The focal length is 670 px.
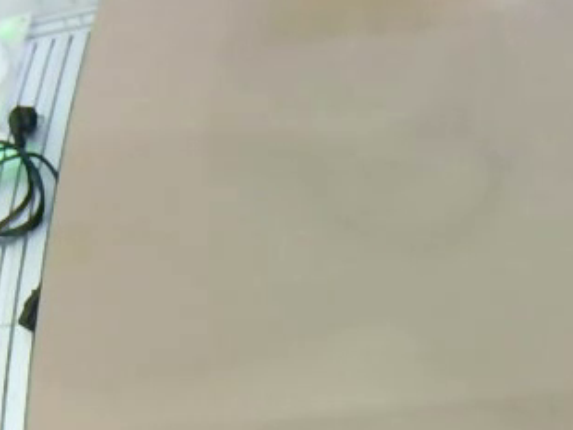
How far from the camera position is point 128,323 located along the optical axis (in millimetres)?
543

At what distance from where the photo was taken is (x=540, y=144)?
579mm

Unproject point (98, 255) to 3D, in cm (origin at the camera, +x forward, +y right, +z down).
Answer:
(58.3, -16.7, 3.3)

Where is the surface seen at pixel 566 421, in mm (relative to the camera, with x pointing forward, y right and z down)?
(447, 204, 150)

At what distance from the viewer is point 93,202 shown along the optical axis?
24.27 inches

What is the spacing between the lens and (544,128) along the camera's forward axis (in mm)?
588

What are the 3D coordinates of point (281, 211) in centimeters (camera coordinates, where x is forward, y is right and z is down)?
(57.9, -0.4, -0.3)

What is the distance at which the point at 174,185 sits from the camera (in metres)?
0.61

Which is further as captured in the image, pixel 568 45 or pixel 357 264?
pixel 568 45

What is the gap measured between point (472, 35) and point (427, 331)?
12.95 inches

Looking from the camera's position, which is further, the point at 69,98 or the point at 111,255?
the point at 69,98

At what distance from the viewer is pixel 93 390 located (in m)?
0.52

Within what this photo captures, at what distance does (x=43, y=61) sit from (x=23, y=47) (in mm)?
65

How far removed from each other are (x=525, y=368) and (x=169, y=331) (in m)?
0.28

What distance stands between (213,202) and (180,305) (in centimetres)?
10.0

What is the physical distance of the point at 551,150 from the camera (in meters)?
0.57

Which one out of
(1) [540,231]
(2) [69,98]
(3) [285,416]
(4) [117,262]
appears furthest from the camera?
(2) [69,98]

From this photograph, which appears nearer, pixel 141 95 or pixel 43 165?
pixel 141 95

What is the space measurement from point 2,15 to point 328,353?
2.00 metres

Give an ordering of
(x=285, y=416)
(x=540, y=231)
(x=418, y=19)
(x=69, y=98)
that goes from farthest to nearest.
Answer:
(x=69, y=98) > (x=418, y=19) > (x=540, y=231) > (x=285, y=416)

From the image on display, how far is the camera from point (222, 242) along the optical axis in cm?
57.1

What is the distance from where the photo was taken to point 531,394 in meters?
0.46

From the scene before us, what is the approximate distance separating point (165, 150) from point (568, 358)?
1.326 feet
